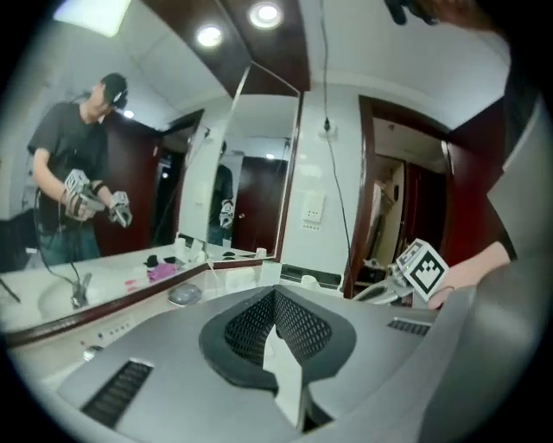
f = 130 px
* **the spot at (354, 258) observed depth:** 577 mm.
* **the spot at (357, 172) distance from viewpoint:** 583 mm.
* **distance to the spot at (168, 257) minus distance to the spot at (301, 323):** 601 mm.
